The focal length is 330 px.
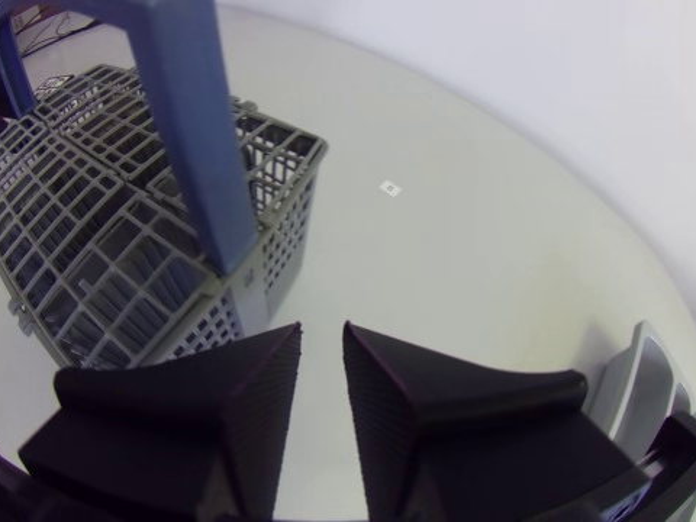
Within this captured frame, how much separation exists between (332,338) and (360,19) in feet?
1.705

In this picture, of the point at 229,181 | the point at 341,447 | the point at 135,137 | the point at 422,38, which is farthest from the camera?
the point at 422,38

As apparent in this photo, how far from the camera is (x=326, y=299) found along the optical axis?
0.790ft

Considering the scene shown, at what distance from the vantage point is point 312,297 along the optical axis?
23.9cm

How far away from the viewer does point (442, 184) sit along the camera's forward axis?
12.87 inches

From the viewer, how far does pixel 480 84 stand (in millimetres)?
429

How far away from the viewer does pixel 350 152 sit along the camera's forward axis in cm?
32.6

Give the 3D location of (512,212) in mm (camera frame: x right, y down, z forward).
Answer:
(181, -51, 328)

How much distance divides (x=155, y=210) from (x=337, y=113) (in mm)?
299

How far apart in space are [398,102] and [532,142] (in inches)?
9.03

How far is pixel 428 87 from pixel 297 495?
513 mm

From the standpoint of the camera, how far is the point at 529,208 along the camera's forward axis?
339 millimetres

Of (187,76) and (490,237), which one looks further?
(490,237)

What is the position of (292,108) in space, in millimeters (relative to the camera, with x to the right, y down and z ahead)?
(-64, -179, 354)

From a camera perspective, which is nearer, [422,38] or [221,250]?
[221,250]

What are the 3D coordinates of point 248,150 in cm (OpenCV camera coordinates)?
(-4.6, -5.2, 14.4)

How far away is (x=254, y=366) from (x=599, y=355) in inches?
13.55

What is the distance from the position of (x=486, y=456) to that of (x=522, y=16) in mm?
503

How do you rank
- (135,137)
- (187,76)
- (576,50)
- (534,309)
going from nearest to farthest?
(187,76), (135,137), (534,309), (576,50)

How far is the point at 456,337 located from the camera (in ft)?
0.796

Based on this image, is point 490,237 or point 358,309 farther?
point 490,237

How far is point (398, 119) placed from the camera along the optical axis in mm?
376

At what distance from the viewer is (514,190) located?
0.348m
